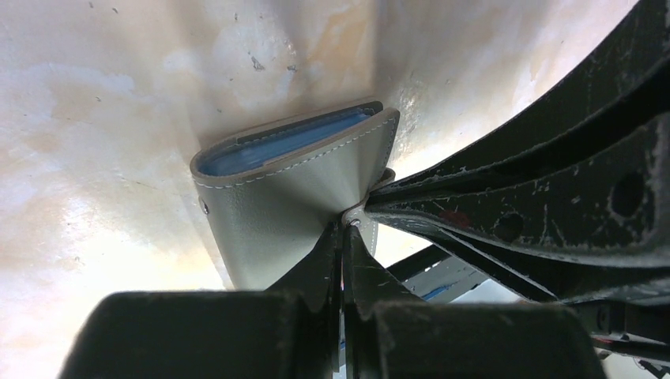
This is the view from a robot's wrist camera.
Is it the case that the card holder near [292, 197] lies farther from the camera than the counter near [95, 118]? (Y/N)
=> Y.
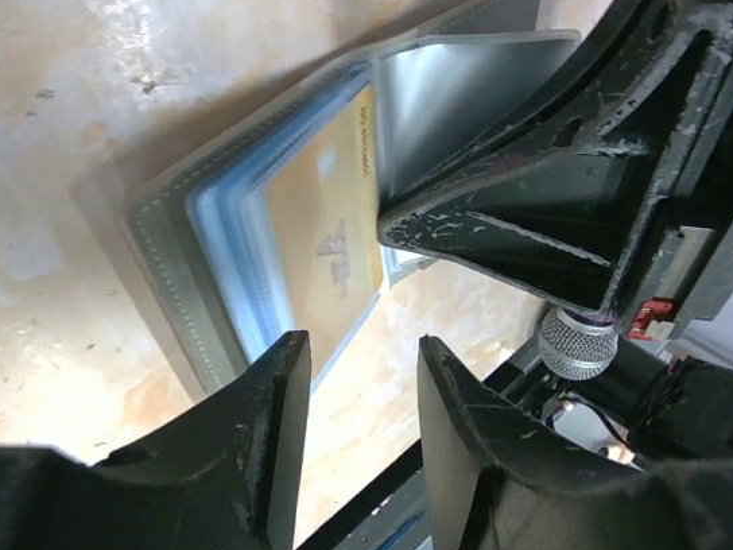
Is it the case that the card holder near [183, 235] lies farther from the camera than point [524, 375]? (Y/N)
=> N.
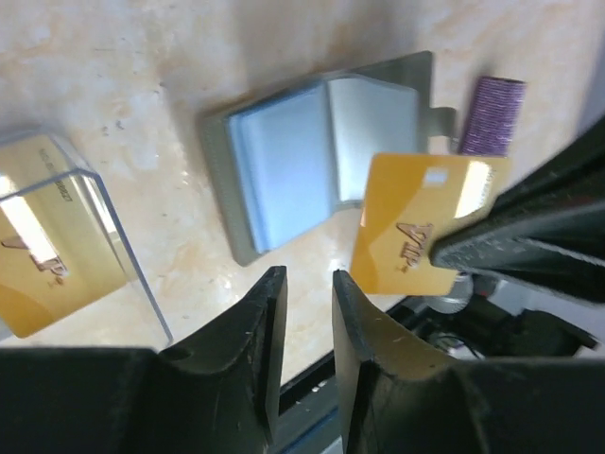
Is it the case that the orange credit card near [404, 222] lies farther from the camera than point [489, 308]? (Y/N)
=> N.
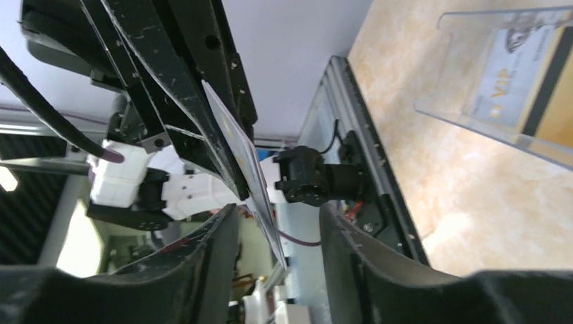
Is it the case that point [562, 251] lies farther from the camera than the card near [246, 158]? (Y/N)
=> Y.
